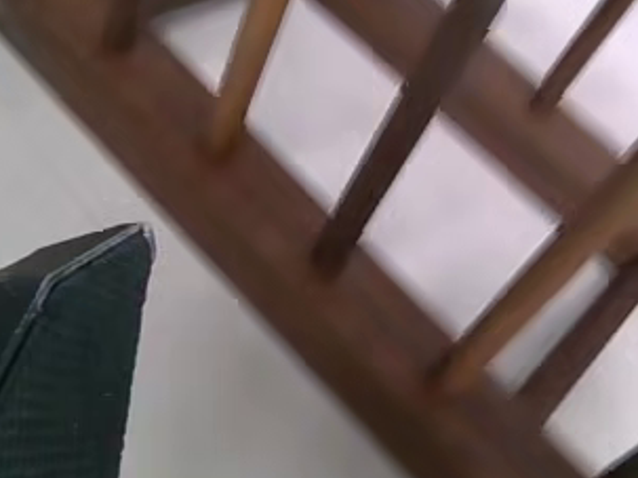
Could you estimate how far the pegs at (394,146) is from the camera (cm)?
16.7 cm
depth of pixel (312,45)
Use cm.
27.1 cm
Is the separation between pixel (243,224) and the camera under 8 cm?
no
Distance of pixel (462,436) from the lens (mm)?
178 mm
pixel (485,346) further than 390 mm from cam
no
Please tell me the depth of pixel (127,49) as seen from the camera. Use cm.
21.3 cm
